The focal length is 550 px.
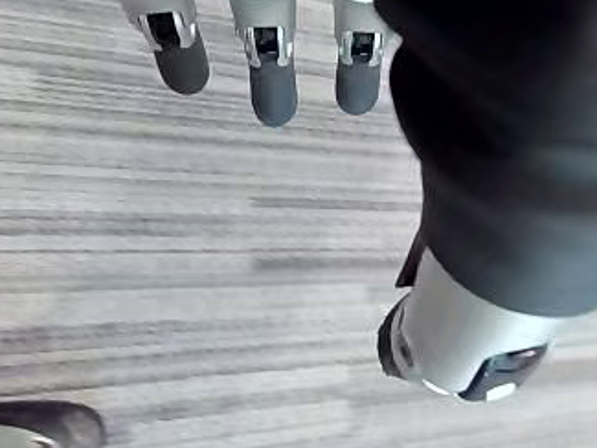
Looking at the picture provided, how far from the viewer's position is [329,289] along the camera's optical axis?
0.591m

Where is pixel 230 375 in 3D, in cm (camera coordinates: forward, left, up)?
(55.5, 6.5, -14.9)

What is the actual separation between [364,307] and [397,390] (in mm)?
102

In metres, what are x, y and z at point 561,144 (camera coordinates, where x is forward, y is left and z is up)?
(0.060, -0.030, 0.009)

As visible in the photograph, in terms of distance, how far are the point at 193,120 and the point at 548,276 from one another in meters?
0.499

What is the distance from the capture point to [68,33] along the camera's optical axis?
1.678ft

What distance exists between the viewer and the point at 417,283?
113 mm

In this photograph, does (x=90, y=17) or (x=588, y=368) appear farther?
(x=588, y=368)

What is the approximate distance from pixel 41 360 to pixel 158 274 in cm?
12.0

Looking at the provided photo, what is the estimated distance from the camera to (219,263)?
1.816 ft

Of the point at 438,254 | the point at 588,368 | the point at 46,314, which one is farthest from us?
the point at 588,368

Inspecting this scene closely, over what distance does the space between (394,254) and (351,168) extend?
0.360 ft

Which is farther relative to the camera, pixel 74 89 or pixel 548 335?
pixel 74 89

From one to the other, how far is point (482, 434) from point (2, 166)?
58.5 centimetres

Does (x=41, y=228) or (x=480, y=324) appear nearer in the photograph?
(x=480, y=324)

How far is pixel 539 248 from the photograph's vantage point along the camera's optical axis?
0.076 metres

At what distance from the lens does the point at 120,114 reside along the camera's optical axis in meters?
0.526

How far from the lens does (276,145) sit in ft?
1.888

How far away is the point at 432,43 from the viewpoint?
0.202 ft

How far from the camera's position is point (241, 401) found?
557 mm

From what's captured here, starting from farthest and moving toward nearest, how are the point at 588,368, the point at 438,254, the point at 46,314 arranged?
1. the point at 588,368
2. the point at 46,314
3. the point at 438,254

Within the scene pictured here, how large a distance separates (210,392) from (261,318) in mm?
84

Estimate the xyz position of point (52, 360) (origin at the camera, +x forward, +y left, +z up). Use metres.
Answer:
(0.504, 0.214, -0.119)
